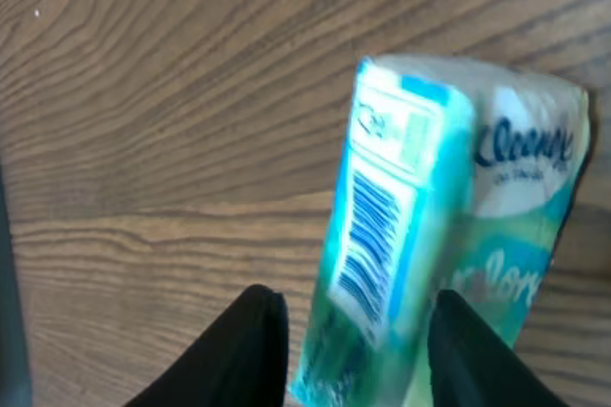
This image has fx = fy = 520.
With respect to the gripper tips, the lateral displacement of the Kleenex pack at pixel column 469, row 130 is 1.9 cm right.
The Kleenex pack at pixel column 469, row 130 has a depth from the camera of 7.9 cm.
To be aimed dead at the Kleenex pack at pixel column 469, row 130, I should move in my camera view up.
